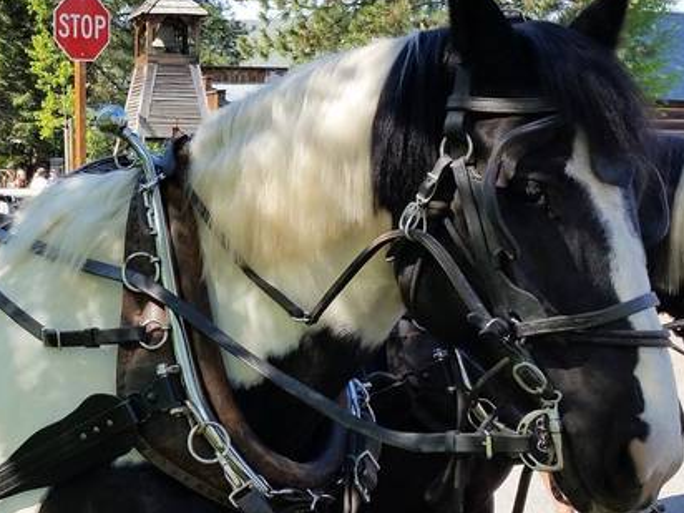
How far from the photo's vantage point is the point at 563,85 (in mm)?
2110

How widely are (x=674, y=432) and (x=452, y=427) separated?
160 centimetres

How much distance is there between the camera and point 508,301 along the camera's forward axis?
205 centimetres

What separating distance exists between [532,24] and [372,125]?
13.4 inches

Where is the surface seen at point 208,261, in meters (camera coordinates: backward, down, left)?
(-2.44, 0.01, 0.27)

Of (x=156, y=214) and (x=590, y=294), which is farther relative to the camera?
(x=156, y=214)

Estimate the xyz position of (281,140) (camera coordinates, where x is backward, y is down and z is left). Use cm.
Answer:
(-236, -22, 12)

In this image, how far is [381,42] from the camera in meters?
2.40

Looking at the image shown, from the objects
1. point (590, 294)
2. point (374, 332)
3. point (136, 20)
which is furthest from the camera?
point (136, 20)

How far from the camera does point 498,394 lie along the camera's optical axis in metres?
2.15

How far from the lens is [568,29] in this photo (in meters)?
2.29

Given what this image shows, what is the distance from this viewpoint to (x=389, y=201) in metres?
2.23

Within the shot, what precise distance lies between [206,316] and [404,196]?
466 millimetres

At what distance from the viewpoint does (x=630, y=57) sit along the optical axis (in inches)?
1104

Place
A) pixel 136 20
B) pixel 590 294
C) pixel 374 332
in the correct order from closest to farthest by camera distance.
pixel 590 294 < pixel 374 332 < pixel 136 20

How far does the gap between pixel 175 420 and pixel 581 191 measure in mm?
850

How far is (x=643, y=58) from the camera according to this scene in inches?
1143

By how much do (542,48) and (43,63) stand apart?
3592 cm

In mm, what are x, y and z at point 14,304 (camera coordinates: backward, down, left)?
(-2479, 98, 669)

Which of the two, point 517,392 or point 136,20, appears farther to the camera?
point 136,20

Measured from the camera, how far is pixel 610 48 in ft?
7.75

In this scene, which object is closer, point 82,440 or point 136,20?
point 82,440

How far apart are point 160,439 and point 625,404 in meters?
0.85
